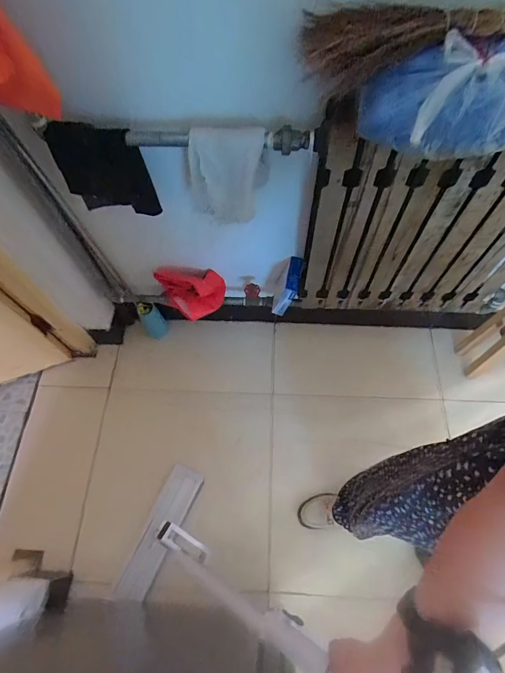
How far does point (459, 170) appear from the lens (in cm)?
68.7

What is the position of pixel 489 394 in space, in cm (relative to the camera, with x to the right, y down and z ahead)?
(84.5, 20.9, 132.7)

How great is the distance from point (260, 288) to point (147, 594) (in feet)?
3.25

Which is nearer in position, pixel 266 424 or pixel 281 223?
pixel 281 223

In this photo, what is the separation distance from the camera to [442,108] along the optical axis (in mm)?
538

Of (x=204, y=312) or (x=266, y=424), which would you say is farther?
(x=266, y=424)

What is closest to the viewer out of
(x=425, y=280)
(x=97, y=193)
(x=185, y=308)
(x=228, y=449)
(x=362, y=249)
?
(x=97, y=193)

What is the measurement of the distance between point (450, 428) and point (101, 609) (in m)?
1.24

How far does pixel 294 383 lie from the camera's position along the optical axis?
1432 mm

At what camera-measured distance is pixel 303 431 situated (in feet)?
4.45

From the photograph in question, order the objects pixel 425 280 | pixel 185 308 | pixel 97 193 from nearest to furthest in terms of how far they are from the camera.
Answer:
1. pixel 97 193
2. pixel 425 280
3. pixel 185 308

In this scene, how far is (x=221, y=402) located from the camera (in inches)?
53.33

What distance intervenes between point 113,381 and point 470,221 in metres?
1.21

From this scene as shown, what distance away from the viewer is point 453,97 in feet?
1.76

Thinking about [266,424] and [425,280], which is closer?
[425,280]

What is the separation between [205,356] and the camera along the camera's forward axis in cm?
140.5

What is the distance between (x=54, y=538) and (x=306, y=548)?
2.625 feet

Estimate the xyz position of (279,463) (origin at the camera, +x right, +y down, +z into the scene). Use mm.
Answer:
(95, 448, 1311)

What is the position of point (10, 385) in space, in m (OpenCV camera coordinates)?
(-0.902, 0.181, 1.385)

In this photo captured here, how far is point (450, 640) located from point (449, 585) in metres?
0.04

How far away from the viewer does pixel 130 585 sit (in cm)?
109.0

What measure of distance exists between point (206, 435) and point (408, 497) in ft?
2.65

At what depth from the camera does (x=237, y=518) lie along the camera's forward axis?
3.953 feet
